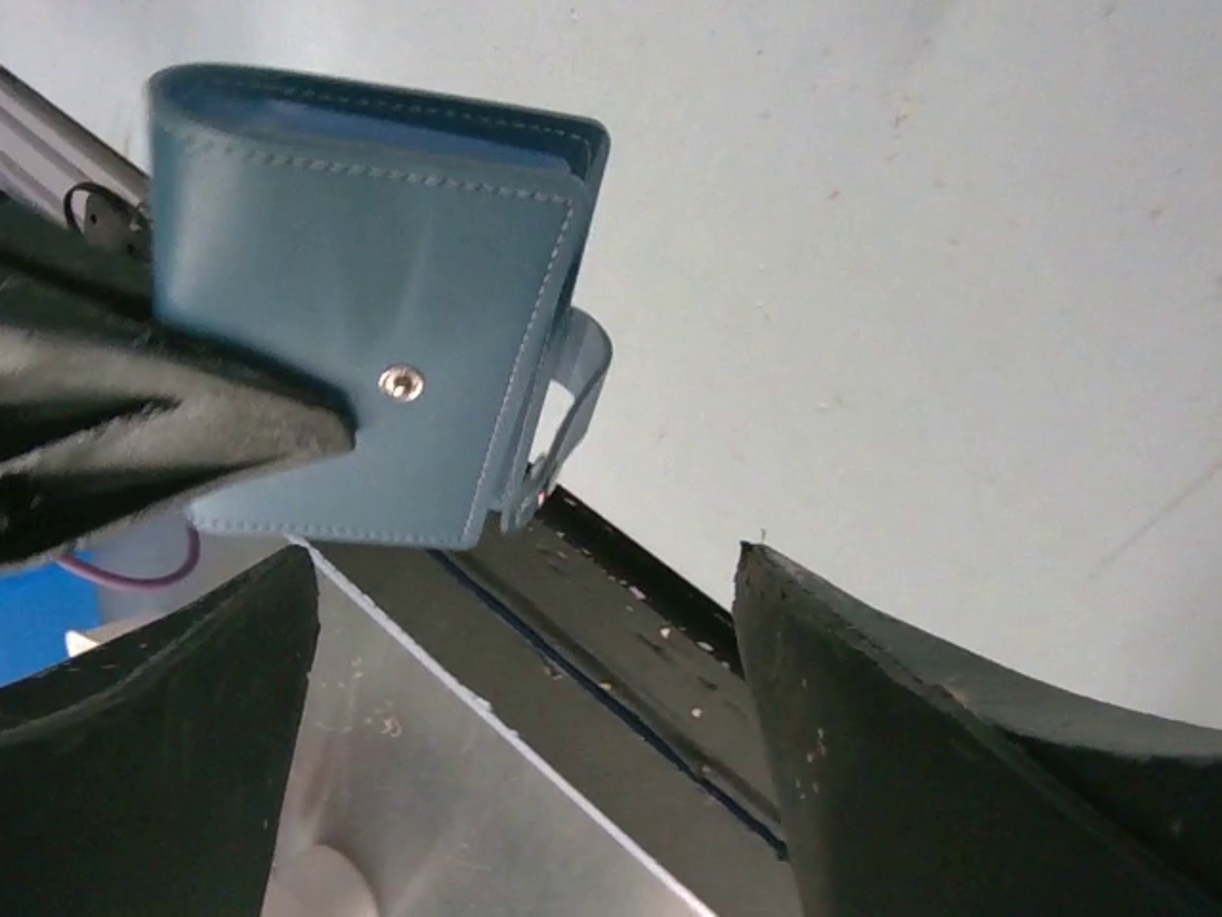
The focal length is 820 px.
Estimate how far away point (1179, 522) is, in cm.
24.1
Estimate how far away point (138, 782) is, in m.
0.079
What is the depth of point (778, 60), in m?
0.267
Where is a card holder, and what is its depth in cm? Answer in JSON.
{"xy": [371, 211], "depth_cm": 14.0}
